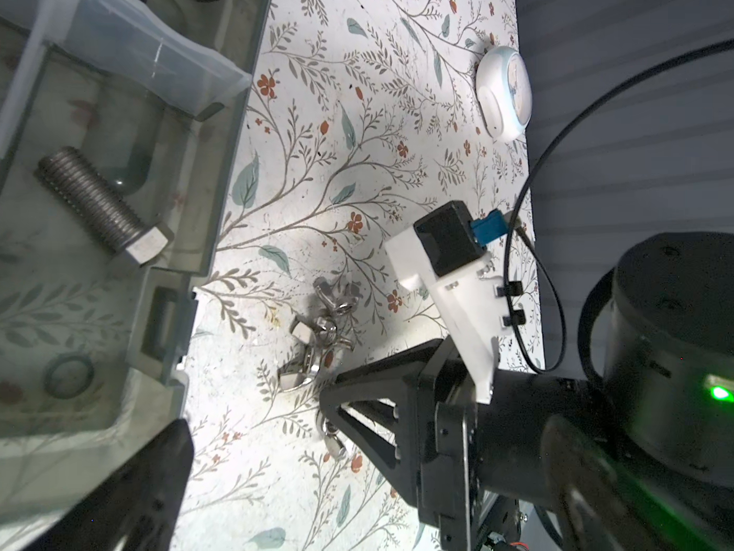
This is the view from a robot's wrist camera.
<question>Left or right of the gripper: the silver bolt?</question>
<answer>Left, that's it.</answer>
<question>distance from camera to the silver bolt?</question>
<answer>Roughly 0.139 m.</answer>
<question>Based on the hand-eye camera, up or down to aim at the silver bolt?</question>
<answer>Go up.</answer>
